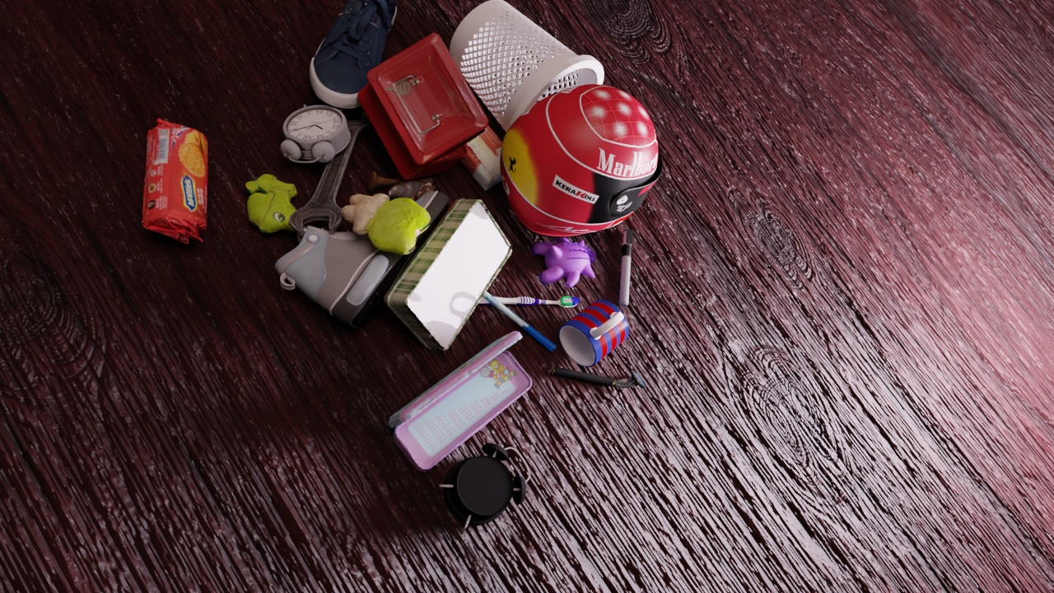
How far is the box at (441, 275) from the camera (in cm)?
107.4
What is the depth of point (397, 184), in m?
1.124
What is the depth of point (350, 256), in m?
1.024
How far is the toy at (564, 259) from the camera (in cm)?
118.7
